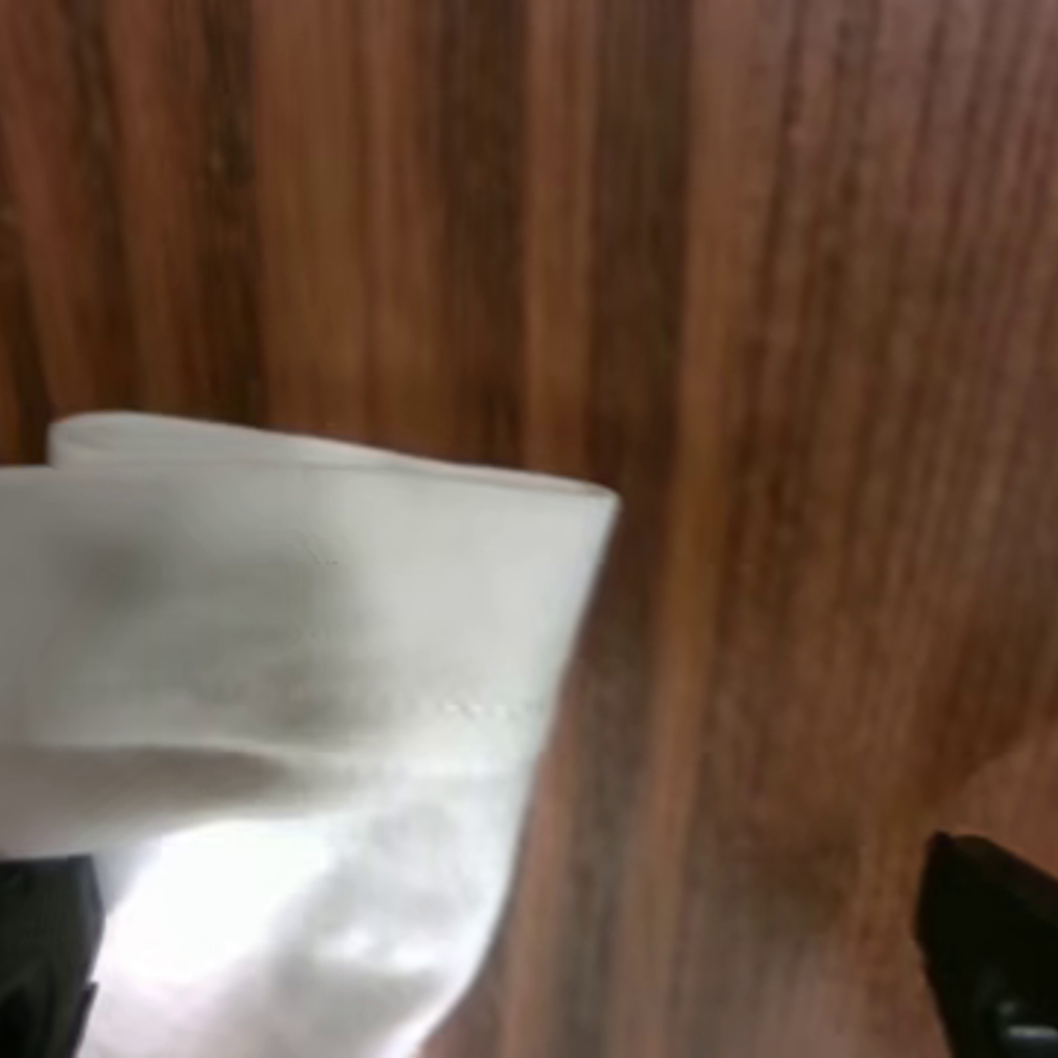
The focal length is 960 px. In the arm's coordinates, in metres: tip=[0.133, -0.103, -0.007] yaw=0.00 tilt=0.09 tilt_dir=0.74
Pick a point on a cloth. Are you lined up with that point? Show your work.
Cloth: at (180, 650)
Spot straight below the gripper: (526, 866)
Gap right in the image ≈ -0.031 m
Gap up in the image ≈ 0.025 m
Image right, in the arm's axes = (cos(yaw), sin(yaw)) = (cos(0.00), sin(0.00)) = (1.000, 0.000)
Image up, in the arm's axes = (-sin(yaw), cos(yaw)) = (0.000, 1.000)
Move = gap right · image right + gap up · image up = -0.031 · (1.000, 0.000) + 0.025 · (0.000, 1.000) = (-0.031, 0.025) m
Target = tip + move = (0.133, -0.103) + (-0.031, 0.025) = (0.102, -0.078) m
Distance to move = √((-0.031)² + 0.025²) = 0.040 m
Lined up (within 0.02 m)? 0.040 ≥ 0.02, so no
